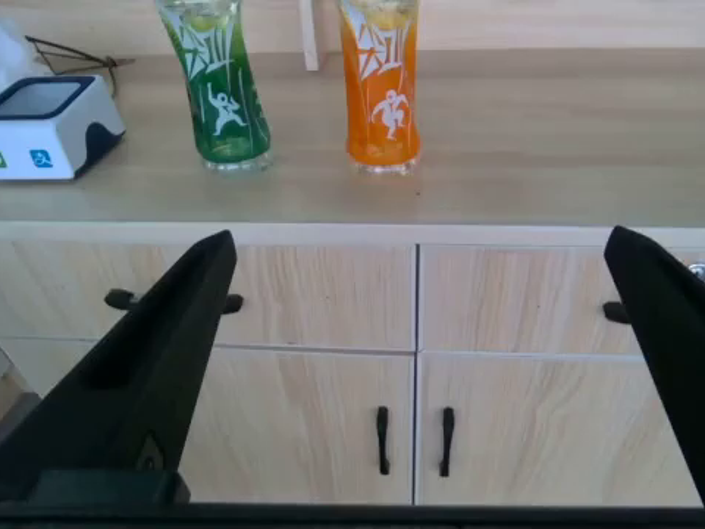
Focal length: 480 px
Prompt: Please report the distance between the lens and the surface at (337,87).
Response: 0.633 m

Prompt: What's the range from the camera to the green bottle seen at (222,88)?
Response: 0.408 m

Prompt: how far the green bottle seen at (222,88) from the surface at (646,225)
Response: 0.362 m

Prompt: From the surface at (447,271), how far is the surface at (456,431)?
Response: 0.193 m

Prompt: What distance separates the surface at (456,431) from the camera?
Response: 0.480 m

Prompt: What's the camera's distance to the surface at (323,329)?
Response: 0.414 m

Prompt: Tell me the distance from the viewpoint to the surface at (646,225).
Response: 0.358 m

